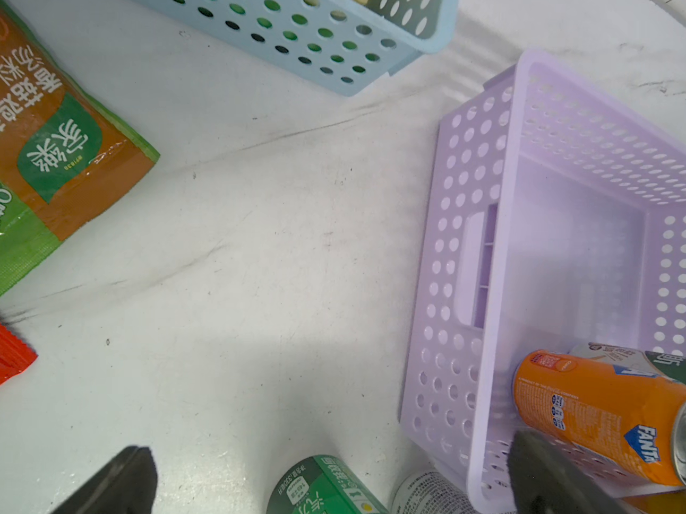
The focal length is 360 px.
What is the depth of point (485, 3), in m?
0.30
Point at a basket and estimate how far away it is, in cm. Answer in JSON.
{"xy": [589, 226], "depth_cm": 36.2}
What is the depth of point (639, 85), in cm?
39.9
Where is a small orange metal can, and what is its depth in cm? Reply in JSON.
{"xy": [628, 414], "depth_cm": 23.2}
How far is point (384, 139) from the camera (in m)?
0.27
